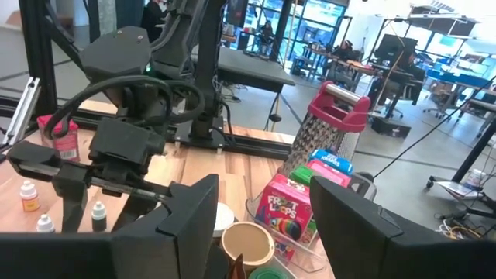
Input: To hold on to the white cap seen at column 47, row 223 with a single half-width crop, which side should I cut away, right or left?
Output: right
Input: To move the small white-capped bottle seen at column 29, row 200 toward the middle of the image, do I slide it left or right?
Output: right
